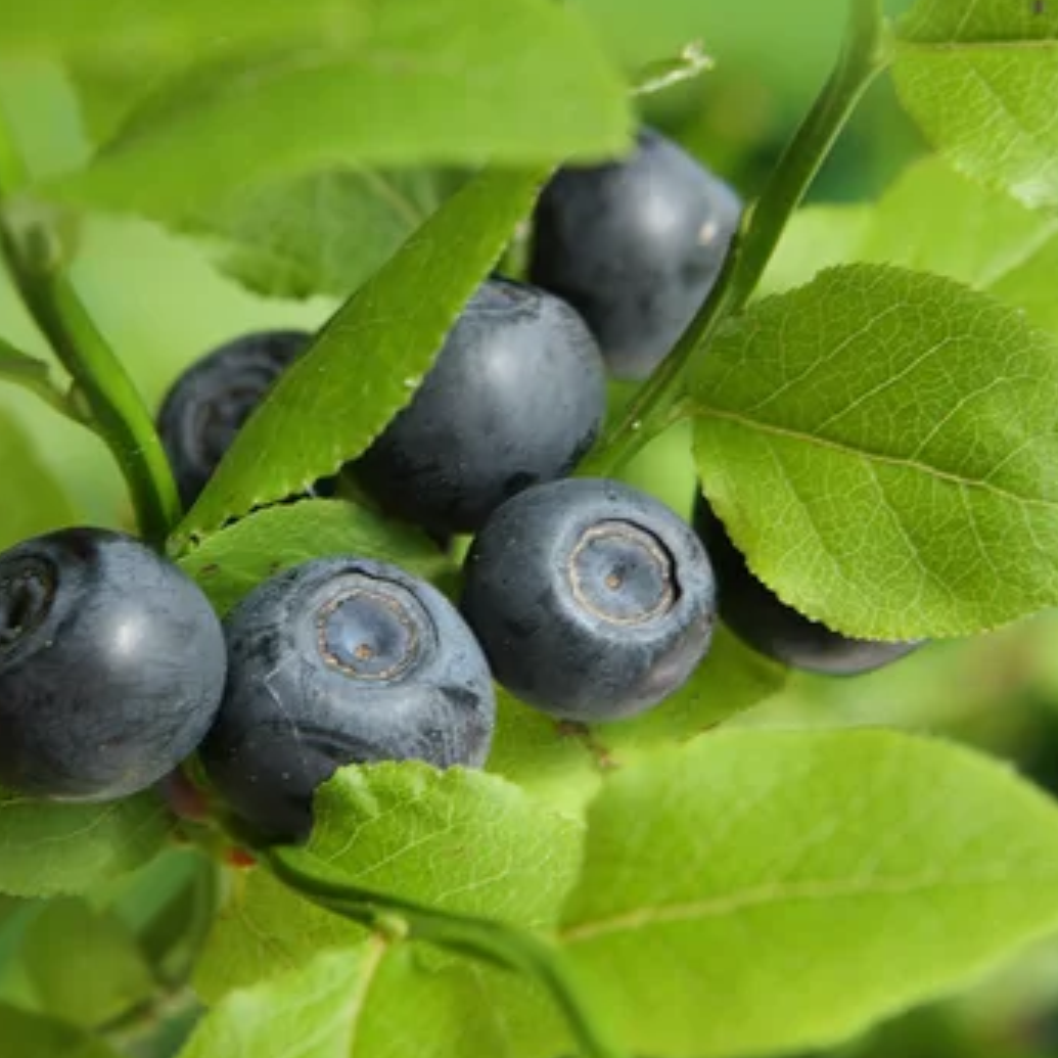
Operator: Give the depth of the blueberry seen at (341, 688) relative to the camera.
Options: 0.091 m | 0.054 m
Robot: 0.091 m
